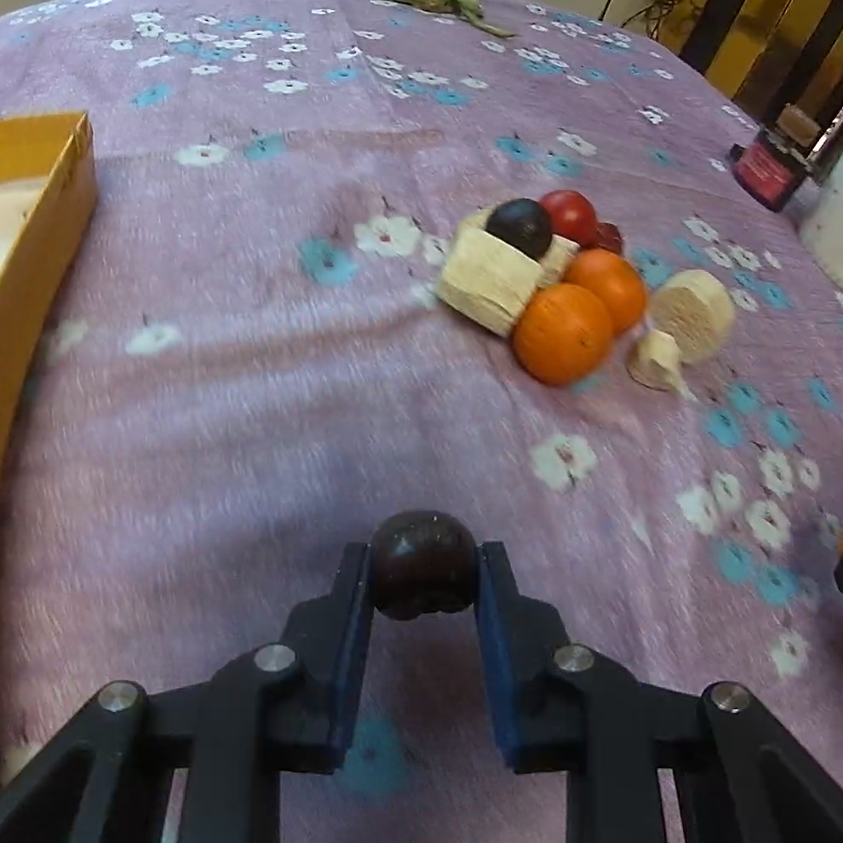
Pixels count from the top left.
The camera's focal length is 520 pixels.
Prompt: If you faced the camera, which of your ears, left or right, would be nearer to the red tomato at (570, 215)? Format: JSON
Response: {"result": "left"}

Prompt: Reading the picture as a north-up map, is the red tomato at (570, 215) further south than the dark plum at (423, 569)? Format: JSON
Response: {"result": "no"}

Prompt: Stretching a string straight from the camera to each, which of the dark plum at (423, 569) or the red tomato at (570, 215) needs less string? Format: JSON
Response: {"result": "the dark plum"}

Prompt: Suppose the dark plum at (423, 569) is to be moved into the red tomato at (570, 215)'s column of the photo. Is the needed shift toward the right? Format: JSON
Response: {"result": "yes"}

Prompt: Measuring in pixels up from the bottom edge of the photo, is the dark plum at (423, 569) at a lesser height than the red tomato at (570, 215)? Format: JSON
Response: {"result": "yes"}

